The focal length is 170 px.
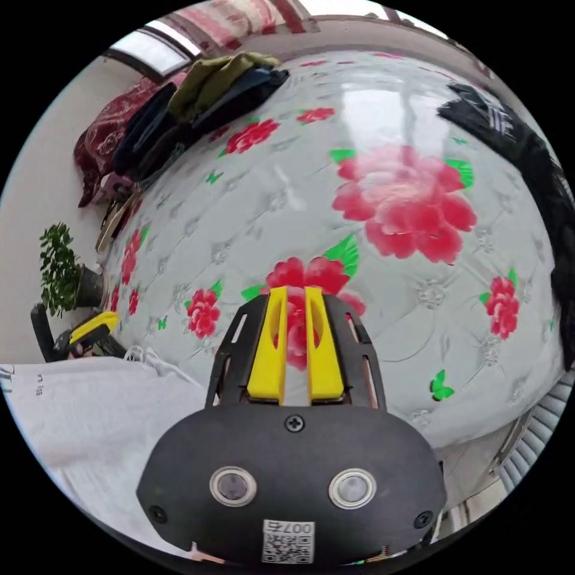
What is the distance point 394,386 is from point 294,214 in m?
0.27

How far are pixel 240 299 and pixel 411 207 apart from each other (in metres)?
0.28

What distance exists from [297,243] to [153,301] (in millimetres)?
392

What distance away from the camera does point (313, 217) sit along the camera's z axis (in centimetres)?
22.3

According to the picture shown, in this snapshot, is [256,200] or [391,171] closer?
[391,171]

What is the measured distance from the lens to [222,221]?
0.29m

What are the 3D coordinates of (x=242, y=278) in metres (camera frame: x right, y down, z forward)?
(-0.072, -0.025, 0.253)

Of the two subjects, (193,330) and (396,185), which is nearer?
(396,185)

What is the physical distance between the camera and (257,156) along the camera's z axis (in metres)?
0.29

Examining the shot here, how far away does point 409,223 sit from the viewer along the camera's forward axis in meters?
0.17

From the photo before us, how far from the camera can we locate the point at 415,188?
0.561 feet

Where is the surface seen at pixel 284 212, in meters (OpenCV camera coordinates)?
(-0.007, -0.126, 0.242)

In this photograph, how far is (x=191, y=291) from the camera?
29.4 cm

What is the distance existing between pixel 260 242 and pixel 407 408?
308 mm

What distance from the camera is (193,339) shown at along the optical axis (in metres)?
0.28

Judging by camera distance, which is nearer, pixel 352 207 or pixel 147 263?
pixel 352 207

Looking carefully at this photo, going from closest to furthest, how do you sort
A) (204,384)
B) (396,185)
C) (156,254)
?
(396,185) → (204,384) → (156,254)

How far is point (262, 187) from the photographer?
26.8 cm

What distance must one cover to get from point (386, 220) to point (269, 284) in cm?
18.1

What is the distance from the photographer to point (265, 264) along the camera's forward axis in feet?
0.79

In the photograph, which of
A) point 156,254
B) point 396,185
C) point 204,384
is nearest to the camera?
point 396,185

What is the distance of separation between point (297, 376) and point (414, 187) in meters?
0.31

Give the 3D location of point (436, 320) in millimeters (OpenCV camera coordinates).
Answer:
(173, 30, 151)
